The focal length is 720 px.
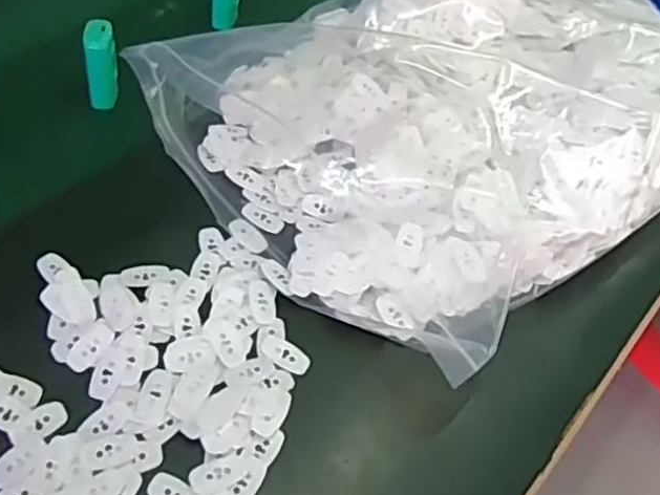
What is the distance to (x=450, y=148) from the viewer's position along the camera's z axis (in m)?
0.519

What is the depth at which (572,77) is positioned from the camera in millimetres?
563

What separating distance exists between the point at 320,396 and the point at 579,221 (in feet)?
0.690

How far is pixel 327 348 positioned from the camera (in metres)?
0.453

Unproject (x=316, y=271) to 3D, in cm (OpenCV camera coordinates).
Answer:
(-0.9, 1.5, 46.4)

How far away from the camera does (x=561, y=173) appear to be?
507 mm

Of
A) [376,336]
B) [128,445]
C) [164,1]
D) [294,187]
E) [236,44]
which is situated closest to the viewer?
[128,445]

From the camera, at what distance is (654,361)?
1.172 m

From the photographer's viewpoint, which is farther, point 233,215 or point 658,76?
point 658,76

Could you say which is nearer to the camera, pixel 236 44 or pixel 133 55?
pixel 133 55

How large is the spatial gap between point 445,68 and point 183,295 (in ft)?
0.943

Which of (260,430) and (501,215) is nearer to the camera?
(260,430)

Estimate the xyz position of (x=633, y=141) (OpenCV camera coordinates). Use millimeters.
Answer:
(211, -76, 517)

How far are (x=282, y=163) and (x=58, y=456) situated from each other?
0.254 meters

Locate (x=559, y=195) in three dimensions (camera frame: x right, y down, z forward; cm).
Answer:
(15.5, -3.6, 50.1)

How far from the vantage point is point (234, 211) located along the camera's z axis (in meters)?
0.499

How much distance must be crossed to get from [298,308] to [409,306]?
0.231 feet

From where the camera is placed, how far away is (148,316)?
0.438m

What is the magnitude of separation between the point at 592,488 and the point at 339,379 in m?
0.905

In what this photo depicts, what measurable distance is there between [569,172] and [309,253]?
0.624ft

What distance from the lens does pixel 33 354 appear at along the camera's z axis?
410 mm

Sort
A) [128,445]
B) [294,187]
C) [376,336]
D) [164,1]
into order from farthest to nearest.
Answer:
[164,1], [294,187], [376,336], [128,445]

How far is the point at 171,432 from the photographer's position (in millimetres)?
401
